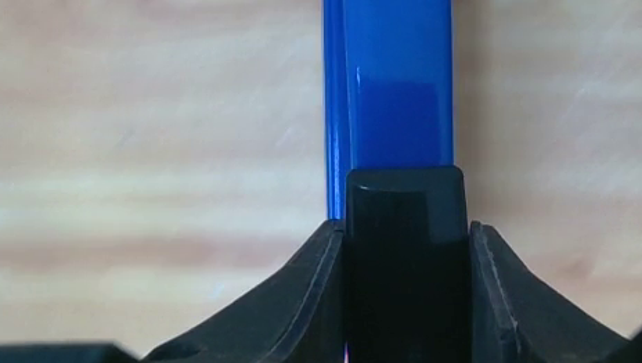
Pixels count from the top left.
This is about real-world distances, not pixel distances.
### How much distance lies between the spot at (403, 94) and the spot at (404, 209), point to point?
1.0 in

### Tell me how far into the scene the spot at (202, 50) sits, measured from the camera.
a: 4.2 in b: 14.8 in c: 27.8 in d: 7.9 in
d: 7.9 in

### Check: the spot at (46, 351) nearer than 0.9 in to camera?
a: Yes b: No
b: No

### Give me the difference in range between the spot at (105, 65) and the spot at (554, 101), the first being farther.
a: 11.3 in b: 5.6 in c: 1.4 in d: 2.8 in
c: 1.4 in

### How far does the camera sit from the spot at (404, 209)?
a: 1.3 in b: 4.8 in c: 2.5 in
b: 4.8 in

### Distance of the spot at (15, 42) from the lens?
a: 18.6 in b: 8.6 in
b: 8.6 in

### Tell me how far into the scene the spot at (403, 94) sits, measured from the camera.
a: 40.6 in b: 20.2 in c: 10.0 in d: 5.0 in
d: 5.0 in

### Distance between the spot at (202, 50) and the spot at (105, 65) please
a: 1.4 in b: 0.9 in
a: 1.4 in

